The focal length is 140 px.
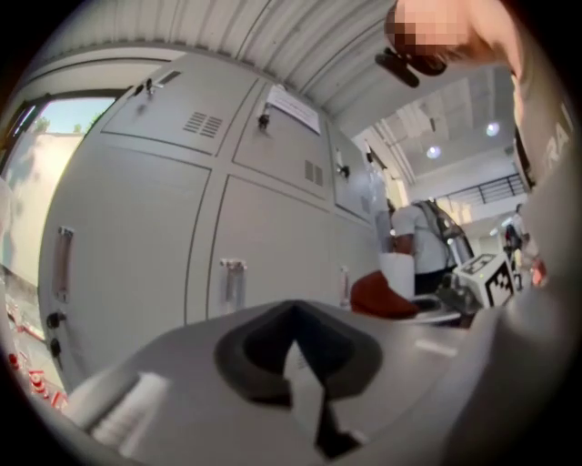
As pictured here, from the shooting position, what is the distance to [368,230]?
1.623ft

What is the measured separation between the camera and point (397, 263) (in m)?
0.503

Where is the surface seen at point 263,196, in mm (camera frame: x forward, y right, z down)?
(259, -56, -72)

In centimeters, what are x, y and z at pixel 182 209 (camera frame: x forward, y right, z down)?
(17.3, -16.5, -3.5)

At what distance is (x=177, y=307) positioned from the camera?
0.145 metres

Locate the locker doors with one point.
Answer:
[128, 238]

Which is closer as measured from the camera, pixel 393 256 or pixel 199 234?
pixel 199 234

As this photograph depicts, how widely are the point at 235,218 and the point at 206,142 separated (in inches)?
6.38

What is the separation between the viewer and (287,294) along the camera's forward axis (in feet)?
0.817

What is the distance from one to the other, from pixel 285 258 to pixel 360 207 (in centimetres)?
38.4

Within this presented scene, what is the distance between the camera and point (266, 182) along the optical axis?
0.269 meters

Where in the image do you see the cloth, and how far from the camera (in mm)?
(382,296), 128 mm

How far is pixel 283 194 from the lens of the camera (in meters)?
0.287

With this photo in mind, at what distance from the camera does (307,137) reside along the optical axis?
38.6cm

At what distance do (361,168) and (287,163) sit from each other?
1.531ft

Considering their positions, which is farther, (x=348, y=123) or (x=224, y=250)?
(x=348, y=123)

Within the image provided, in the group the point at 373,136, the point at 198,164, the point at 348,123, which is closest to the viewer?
the point at 198,164

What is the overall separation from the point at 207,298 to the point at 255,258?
98 mm

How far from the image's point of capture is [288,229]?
10.97 inches
